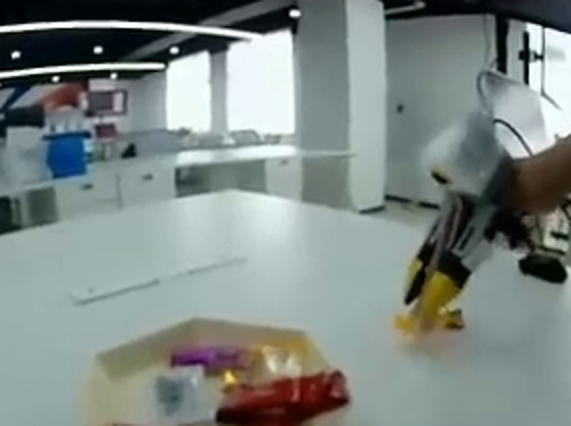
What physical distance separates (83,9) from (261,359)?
18.135 feet

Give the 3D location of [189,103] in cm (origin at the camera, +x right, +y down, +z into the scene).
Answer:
(-130.5, -157.1, 569.4)

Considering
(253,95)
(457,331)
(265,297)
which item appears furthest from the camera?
(253,95)

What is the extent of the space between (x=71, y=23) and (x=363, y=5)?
3465 mm

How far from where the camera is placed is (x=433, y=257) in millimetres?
430

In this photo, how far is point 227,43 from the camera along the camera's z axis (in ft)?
18.919

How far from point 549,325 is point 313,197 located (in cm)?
424.0

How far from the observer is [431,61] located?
4806 mm

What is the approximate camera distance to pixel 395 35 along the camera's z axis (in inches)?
200.79

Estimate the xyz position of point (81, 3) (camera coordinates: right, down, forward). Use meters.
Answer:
(-2.348, -2.658, 4.241)

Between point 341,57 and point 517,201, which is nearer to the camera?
point 517,201

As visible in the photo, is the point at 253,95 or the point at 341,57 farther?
the point at 253,95

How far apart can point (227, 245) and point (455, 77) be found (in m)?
4.702

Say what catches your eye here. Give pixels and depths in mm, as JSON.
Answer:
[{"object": "yellow packet", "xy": [431, 323], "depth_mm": 399}]

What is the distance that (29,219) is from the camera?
2.666 meters

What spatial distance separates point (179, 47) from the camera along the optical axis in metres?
5.766

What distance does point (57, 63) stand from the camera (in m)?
5.583

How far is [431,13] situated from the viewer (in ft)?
15.373
